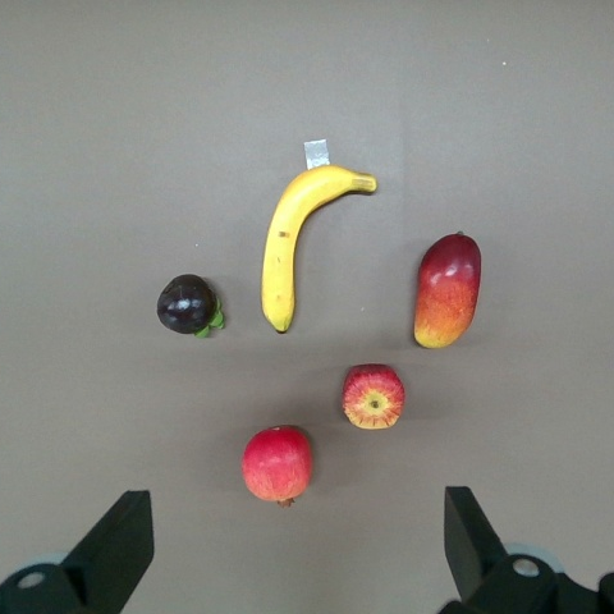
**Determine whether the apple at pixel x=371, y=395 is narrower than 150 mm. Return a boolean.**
true

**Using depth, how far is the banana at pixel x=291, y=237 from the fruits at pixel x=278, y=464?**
around 235 mm

